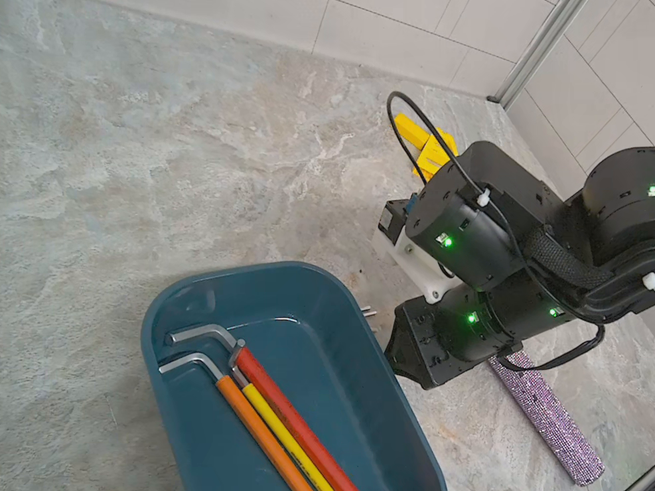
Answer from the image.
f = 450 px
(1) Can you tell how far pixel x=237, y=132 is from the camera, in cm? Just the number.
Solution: 53.9
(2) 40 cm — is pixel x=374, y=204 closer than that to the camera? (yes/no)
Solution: No
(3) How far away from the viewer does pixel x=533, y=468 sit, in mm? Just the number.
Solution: 408
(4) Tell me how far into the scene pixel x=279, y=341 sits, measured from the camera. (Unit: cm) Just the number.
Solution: 40.6
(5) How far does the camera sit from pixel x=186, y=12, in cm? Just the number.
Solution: 64.4
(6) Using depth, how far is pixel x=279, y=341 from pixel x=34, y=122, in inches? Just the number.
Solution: 10.7
